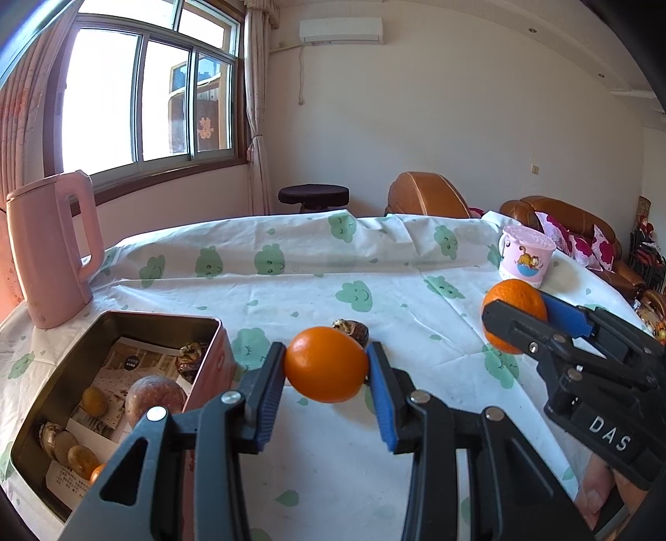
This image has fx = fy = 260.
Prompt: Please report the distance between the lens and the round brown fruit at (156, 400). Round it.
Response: 5 inches.

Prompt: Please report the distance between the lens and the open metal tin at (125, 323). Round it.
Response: 8 inches.

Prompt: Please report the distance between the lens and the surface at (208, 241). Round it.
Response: 14 inches.

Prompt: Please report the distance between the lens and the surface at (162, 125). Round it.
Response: 44 inches.

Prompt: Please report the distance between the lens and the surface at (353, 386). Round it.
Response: 4 inches.

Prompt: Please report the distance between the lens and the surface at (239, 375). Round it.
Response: 8 inches.

